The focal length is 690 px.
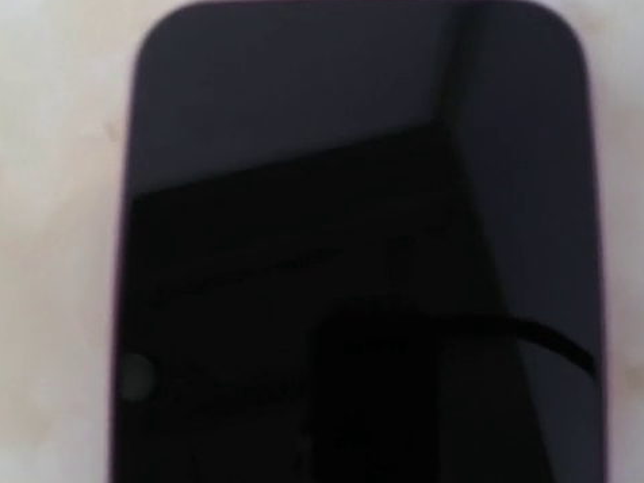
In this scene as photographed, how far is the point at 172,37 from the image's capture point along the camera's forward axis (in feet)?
0.361

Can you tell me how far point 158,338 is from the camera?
0.100 meters

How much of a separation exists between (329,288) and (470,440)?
29 mm

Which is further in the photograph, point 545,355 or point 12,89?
point 12,89

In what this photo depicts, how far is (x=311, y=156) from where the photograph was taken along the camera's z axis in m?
0.103

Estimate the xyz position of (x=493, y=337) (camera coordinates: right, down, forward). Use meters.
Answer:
(0.024, 0.013, 0.093)

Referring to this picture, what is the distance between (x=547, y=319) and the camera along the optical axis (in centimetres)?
9.3

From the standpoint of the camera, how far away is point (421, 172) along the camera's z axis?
0.100 m

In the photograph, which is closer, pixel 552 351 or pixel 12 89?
pixel 552 351

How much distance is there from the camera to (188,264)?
0.334 ft

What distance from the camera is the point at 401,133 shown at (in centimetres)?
10.2

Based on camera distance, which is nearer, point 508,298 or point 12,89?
point 508,298

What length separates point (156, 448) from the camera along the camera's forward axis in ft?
0.319

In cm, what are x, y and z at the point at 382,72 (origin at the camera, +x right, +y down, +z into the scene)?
(0.9, -2.6, 10.4)

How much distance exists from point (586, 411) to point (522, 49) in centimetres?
5.6

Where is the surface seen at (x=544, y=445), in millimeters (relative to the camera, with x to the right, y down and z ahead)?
(30, 28, 90)

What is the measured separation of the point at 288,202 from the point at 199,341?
0.024 m

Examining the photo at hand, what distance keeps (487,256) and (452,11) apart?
1.59 inches

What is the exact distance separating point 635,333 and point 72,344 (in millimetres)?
88

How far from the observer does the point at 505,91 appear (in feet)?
0.333

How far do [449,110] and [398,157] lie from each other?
11 millimetres
